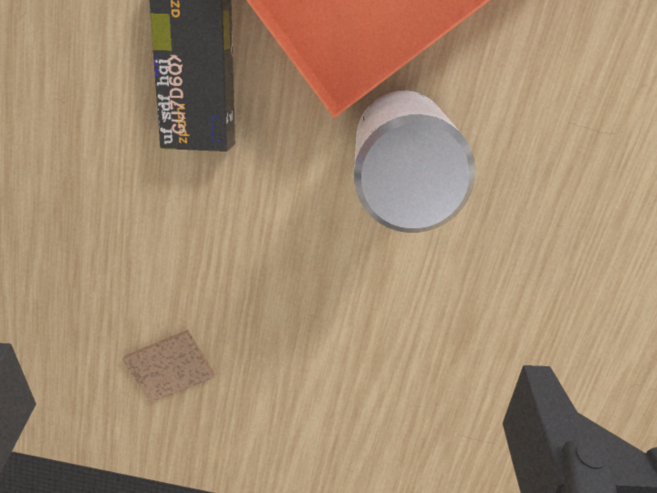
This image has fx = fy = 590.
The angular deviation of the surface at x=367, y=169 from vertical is 89 deg.
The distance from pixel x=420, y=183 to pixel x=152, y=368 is 30.8 cm.
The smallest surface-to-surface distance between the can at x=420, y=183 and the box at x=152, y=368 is 20.6 cm.
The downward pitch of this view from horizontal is 69 deg.
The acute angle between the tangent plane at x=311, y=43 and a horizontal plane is 0 deg.
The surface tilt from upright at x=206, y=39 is 90 deg.
